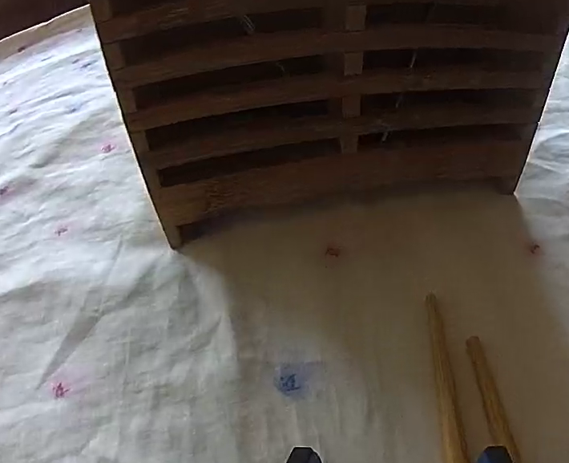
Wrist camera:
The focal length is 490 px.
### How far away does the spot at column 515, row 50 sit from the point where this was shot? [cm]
I'd say 14.4 cm.

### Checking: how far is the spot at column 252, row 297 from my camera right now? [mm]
160 mm.

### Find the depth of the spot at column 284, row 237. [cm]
Around 17.8 cm.

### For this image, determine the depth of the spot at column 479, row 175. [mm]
Roughly 183 mm from the viewpoint.

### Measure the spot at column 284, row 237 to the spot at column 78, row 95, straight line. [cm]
Around 18.7 cm, point to point.

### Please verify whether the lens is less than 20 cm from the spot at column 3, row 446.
yes

